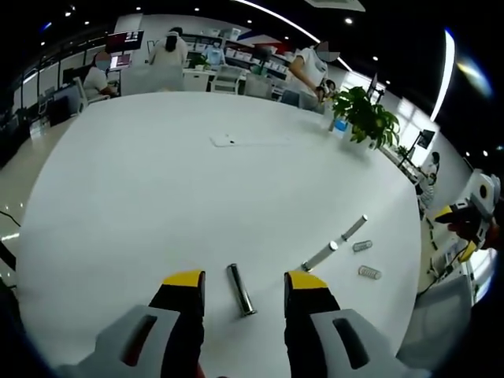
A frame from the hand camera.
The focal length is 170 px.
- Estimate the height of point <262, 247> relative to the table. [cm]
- Its height is 0.0cm.
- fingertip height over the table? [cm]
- I'd estimate 5.8cm.
